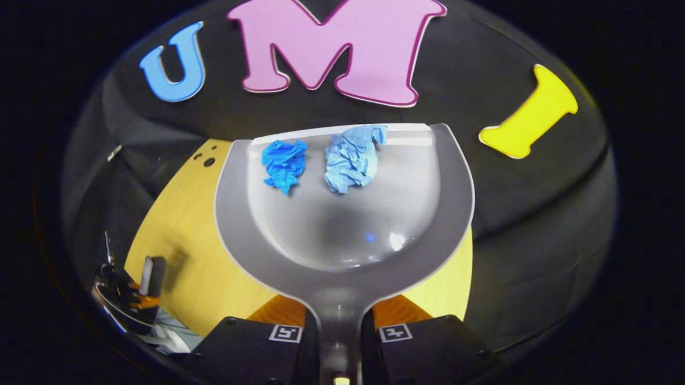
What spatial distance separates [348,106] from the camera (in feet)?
1.049

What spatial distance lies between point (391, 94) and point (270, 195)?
0.266 metres

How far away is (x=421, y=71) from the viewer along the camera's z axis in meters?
0.212

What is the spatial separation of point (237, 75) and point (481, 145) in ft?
1.761

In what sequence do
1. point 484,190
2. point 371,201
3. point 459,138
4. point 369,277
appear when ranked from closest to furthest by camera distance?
1. point 369,277
2. point 371,201
3. point 459,138
4. point 484,190

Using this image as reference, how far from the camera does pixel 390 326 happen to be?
0.063 meters

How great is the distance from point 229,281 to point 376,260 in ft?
1.167

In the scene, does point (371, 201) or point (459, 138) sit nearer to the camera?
point (371, 201)

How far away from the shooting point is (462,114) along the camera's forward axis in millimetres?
259

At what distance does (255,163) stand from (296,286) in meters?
0.136

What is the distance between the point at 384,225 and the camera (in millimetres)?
141

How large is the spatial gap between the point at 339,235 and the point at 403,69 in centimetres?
28.2

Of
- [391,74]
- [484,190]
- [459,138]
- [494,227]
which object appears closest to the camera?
[391,74]

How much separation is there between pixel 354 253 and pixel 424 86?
29.6 cm

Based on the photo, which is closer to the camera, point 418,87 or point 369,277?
point 369,277

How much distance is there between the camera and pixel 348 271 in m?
0.128

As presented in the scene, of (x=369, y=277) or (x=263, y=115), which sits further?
(x=263, y=115)

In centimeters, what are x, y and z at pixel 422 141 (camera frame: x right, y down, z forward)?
(7.3, -5.3, 15.4)

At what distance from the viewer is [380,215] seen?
0.474 ft

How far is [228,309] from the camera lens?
0.857 ft

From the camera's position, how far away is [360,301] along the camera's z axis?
0.312 ft

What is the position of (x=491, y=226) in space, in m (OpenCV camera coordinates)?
(0.566, 0.141, 0.532)

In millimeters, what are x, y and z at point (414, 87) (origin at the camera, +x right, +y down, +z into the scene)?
(119, -194, 243)
